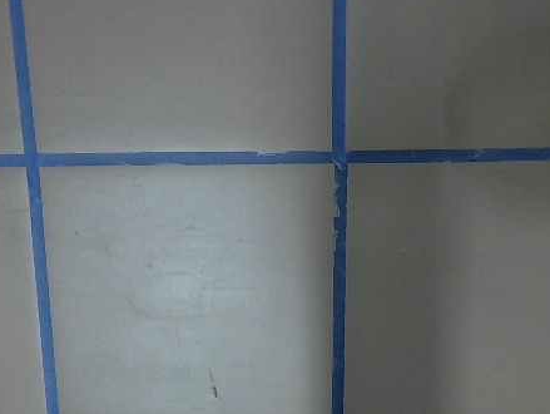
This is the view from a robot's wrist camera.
* **measured depth of the spot at pixel (454,217):** 45.9 centimeters
* **measured depth of the spot at pixel (441,330):** 47.4 centimeters
* **the spot at pixel (207,116) depth from viewpoint:** 44.7 centimeters
* **the spot at pixel (242,338) z distance from camera:** 47.4 centimeters
* **the spot at pixel (386,351) depth value:** 47.6 centimeters
* **sensor-to-spot at pixel (135,28) distance:** 43.5 centimeters
